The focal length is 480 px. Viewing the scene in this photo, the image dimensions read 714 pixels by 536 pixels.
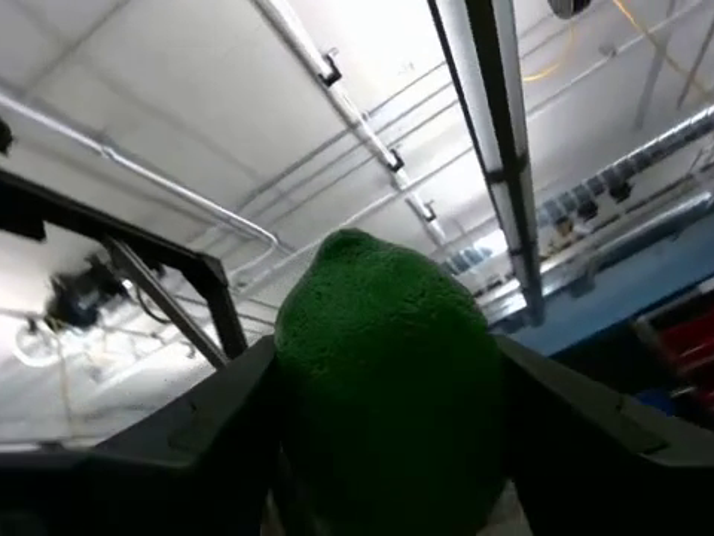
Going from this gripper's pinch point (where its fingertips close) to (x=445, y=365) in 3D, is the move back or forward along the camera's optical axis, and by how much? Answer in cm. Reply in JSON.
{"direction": "back", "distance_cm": 2.5}

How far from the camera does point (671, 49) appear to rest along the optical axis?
3.227 metres

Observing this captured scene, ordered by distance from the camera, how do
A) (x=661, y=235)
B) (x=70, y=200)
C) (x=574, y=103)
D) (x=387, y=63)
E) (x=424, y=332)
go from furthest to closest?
(x=661, y=235) → (x=574, y=103) → (x=387, y=63) → (x=70, y=200) → (x=424, y=332)

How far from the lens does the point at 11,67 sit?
164.8 cm

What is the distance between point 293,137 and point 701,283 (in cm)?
362.3

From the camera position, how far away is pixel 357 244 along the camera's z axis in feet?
0.321

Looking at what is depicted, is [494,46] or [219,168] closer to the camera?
[494,46]

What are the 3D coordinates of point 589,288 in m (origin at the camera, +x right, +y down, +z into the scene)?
(2.343, 0.204, 4.945)

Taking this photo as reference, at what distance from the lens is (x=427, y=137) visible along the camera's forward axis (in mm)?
3071

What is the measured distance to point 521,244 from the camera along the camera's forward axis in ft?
9.893

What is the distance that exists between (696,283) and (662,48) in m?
2.078

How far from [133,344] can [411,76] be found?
2747mm

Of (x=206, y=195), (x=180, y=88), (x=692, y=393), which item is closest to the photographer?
(x=180, y=88)

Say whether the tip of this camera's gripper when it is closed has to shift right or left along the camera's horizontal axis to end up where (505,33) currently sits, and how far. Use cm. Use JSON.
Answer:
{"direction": "right", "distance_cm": 41.2}

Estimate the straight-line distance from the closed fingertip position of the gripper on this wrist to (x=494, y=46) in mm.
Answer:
1485

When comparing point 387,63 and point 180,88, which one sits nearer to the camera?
point 180,88

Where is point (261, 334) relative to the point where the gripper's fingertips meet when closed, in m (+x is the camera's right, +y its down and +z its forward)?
(-0.898, 0.594, 4.301)

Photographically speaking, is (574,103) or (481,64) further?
(574,103)

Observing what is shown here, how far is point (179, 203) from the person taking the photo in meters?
2.650

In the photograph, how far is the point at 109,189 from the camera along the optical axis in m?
2.355

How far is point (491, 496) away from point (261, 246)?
3.335m

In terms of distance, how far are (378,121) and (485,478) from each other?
9.232 ft

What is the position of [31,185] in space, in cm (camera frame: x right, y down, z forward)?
(-37.5, -9.5, 53.3)

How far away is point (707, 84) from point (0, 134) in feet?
15.089

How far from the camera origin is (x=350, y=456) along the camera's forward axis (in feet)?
0.273

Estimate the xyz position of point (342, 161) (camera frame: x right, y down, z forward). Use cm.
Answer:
(-9.1, -64.9, 294.5)

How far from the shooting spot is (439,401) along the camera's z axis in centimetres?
8.4
